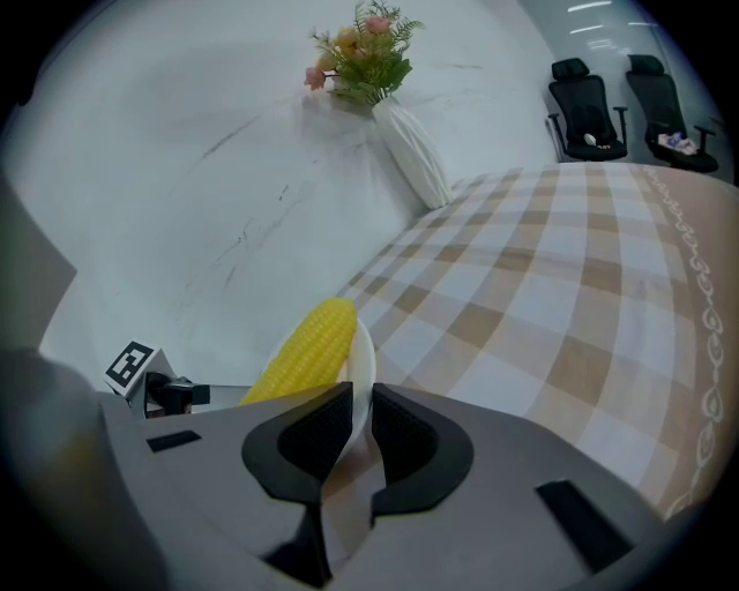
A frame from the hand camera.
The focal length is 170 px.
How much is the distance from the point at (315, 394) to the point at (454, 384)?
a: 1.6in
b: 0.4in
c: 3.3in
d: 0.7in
c
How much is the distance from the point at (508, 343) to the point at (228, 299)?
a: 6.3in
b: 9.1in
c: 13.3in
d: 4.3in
c
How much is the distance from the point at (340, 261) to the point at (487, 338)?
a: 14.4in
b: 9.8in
b
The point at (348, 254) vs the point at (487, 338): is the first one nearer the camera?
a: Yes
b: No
b
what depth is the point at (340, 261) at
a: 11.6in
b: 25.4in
a
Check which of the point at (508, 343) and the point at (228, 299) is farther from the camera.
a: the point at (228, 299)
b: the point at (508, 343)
a
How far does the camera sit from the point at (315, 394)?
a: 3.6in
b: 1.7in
a
